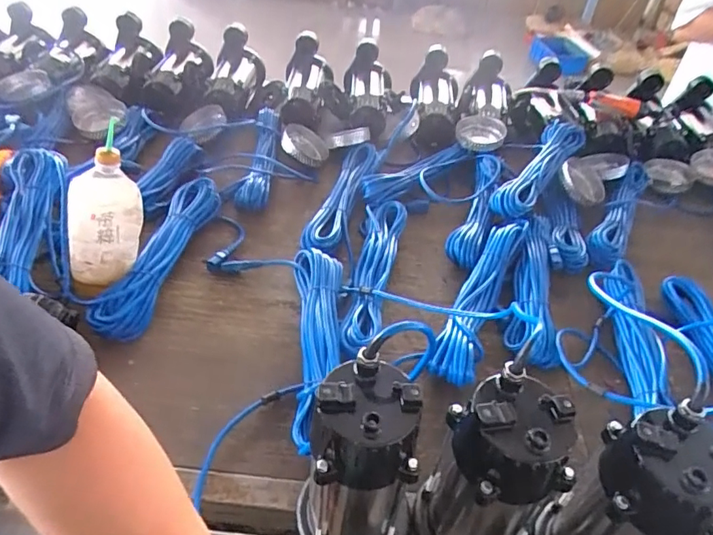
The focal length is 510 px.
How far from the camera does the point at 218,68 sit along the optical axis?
125.5 centimetres

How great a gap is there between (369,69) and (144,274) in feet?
2.281

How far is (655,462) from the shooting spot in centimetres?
40.9

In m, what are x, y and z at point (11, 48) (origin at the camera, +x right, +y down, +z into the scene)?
(-0.814, -0.516, 1.195)

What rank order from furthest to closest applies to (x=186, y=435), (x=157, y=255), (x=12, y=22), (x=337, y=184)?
1. (x=12, y=22)
2. (x=337, y=184)
3. (x=157, y=255)
4. (x=186, y=435)

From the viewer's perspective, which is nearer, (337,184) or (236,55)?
(337,184)

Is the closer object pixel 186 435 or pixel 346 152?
pixel 186 435

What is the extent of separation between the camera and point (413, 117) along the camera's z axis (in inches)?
42.74

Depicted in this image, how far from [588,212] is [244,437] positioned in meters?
0.753

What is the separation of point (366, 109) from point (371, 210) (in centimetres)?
30.3

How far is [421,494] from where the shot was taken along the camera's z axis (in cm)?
56.1

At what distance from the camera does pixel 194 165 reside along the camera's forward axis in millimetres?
968

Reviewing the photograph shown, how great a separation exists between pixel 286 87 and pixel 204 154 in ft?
0.797

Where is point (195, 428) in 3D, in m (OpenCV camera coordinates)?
(-0.201, 0.201, 0.631)

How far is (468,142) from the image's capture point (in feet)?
3.488

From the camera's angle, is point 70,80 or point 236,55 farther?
point 236,55

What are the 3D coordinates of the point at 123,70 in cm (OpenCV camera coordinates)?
(-50.4, -42.8, 110.0)

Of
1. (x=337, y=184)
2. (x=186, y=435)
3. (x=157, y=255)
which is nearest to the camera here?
(x=186, y=435)

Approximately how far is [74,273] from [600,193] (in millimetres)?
940

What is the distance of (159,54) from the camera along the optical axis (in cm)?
123.4

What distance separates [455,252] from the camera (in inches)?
34.10

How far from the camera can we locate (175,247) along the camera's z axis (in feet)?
2.662

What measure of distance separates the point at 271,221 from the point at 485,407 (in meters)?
0.601
